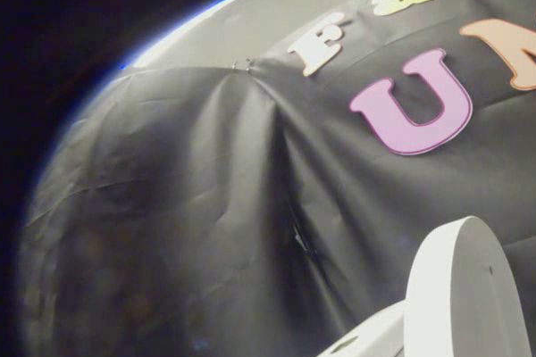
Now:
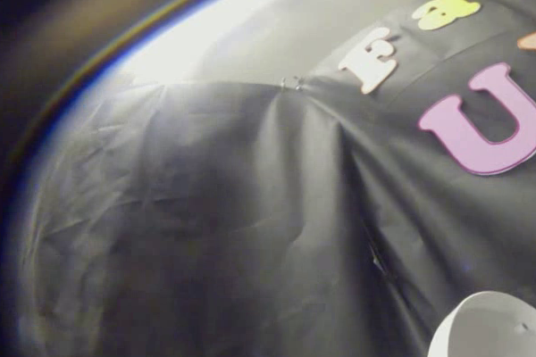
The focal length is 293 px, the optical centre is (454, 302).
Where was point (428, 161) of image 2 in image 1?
[355, 141]
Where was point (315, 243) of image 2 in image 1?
[238, 221]
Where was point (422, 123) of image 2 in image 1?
[353, 105]
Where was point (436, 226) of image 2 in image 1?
[356, 203]
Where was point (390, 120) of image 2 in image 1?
[326, 101]
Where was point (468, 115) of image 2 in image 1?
[397, 98]
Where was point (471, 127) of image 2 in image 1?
[398, 109]
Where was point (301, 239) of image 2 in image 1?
[225, 218]
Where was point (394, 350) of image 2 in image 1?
[309, 322]
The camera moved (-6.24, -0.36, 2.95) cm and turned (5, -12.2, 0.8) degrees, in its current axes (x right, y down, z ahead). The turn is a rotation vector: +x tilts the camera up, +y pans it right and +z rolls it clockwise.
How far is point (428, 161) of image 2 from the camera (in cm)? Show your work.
In image 1: (355, 141)
Lens distortion: too large to triangulate
Depth by eye ≈ 73.1 cm
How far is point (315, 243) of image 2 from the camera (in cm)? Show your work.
In image 1: (238, 221)
Lens distortion: too large to triangulate
Depth by eye ≈ 55.7 cm
